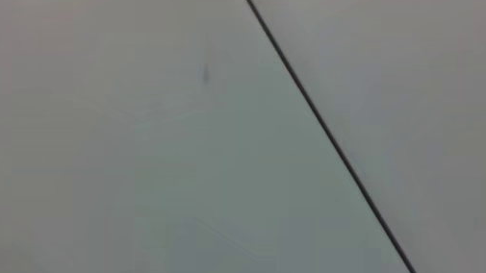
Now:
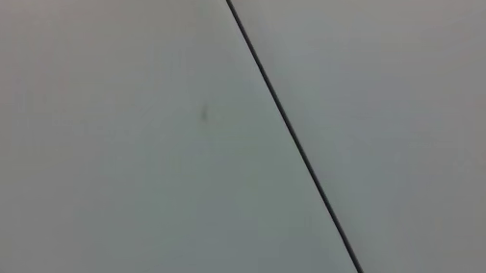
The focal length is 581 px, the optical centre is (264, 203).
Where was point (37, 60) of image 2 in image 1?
[35, 37]
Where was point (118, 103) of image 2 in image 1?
[122, 72]
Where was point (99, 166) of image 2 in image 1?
[110, 139]
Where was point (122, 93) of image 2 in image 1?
[125, 62]
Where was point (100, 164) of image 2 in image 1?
[111, 137]
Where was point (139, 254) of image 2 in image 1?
[159, 223]
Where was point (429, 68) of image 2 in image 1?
[439, 0]
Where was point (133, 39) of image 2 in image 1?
[129, 5]
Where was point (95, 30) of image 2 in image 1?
[90, 0]
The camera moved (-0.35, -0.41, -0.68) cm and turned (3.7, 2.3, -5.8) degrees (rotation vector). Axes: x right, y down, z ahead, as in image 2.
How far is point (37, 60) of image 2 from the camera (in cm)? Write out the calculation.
In image 1: (35, 37)
Lens distortion: small
Without the rotation = (35, 37) rotated by (-3.7, -2.3, 5.8) degrees = (28, 51)
Shift in x = 28 - 37 = -9 px, too small to triangulate
Depth ≈ 44.2 cm
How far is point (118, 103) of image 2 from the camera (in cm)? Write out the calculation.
In image 1: (122, 72)
Lens distortion: small
Without the rotation = (122, 72) rotated by (-3.7, -2.3, 5.8) degrees = (111, 95)
Shift in y = 95 - 103 = -8 px, too small to triangulate
Depth ≈ 43.2 cm
